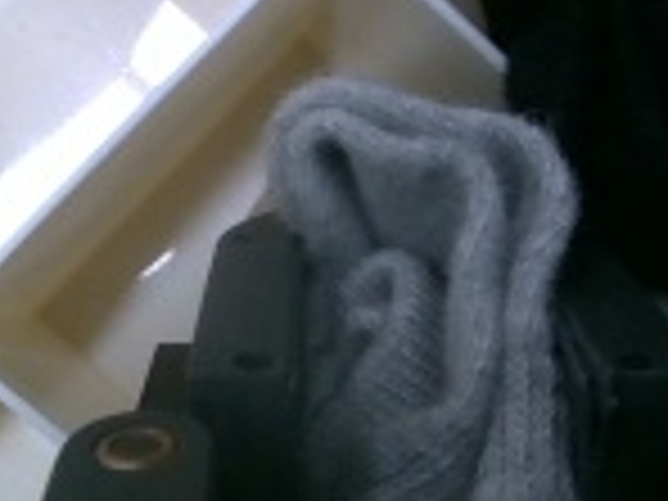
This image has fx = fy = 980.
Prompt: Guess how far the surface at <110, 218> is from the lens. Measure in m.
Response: 0.129

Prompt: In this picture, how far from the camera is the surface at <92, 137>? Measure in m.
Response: 0.140

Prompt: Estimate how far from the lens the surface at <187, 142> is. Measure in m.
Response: 0.132

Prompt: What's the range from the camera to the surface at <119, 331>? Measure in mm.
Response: 140

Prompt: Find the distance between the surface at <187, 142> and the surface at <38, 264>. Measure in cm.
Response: 3.2

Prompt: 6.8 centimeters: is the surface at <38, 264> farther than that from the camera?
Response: yes

